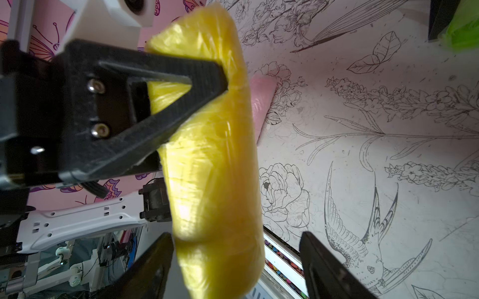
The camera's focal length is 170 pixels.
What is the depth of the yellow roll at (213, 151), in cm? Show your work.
Real size ≈ 5.3 cm
Edge pixels: (160, 158), (256, 147)
Size in pixels = √((256 - 160)² + (158 - 147)²) = 97 px
Distance = focal length × real size / size in pixels = 170 × 5.3 / 97 = 9.3 cm
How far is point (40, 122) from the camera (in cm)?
8.0
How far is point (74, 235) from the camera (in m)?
0.320
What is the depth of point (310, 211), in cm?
28.5
